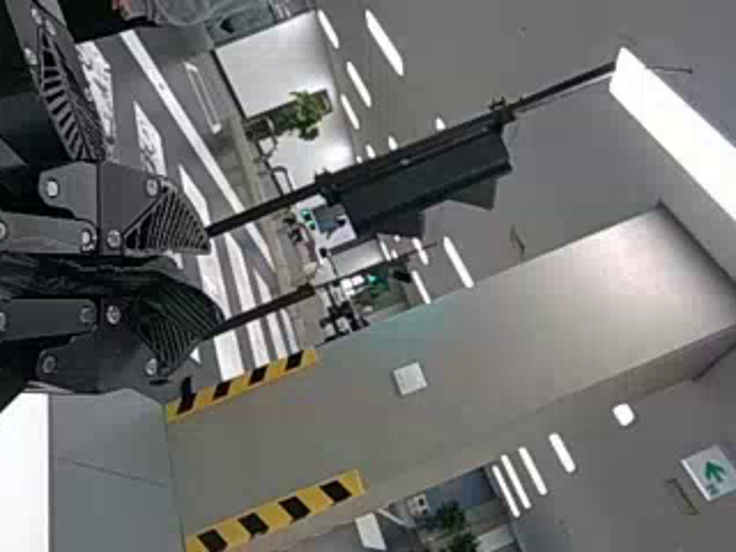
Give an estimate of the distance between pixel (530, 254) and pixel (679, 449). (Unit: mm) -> The distance separating pixel (530, 254) and pixel (679, 449) is roughly 1965 millimeters.
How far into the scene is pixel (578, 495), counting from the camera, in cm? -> Pixel (578, 495) lies at roughly 616.4 centimeters from the camera.
